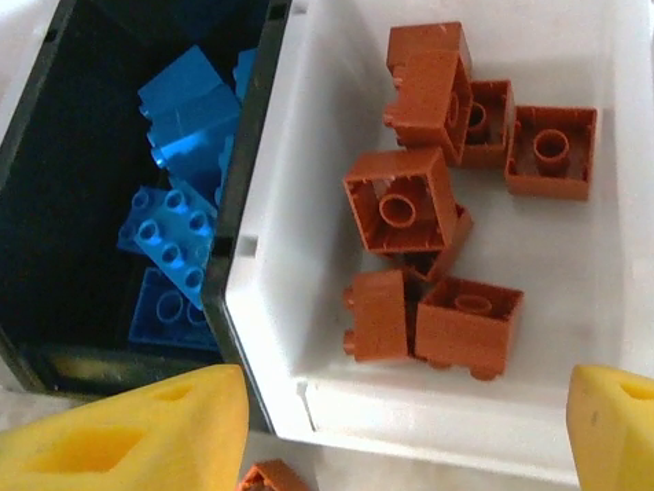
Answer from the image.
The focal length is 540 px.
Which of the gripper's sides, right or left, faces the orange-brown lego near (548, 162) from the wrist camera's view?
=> right
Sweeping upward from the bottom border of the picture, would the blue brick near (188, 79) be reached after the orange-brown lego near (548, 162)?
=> yes
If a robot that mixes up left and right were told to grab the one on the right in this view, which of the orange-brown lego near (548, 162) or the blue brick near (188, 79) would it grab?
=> the blue brick
